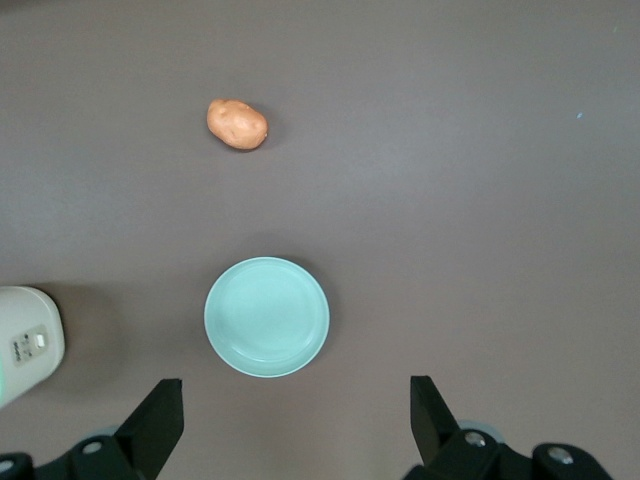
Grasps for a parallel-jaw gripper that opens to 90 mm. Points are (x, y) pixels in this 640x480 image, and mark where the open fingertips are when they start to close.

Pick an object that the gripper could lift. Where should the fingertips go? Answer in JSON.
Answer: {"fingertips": [[226, 151], [249, 100]]}

